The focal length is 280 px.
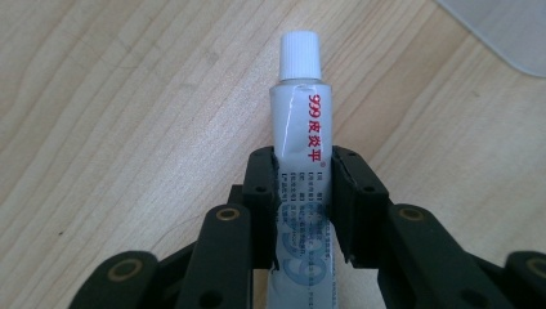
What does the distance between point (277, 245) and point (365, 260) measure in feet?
0.086

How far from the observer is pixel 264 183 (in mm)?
78

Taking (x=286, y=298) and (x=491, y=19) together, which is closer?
(x=286, y=298)

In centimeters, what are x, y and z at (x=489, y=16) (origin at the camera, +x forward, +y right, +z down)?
(12.0, 9.4, -6.0)

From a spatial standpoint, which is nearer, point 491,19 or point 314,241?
point 314,241

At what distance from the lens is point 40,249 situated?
4.69 inches

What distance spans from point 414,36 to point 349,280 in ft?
0.363

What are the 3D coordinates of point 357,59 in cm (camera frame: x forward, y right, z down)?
(12.1, 3.6, -4.1)

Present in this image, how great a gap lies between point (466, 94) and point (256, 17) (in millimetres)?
98

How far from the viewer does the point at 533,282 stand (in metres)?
0.054

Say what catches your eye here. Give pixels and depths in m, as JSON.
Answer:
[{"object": "white ointment tube", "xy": [299, 147], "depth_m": 0.086}]

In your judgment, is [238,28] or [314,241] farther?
[238,28]

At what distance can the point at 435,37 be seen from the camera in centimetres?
12.1

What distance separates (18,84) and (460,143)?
192mm

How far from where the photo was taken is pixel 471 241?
12.3 cm

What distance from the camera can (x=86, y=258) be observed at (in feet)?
0.393

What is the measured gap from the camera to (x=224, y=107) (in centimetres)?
12.0

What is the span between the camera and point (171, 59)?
0.390 feet
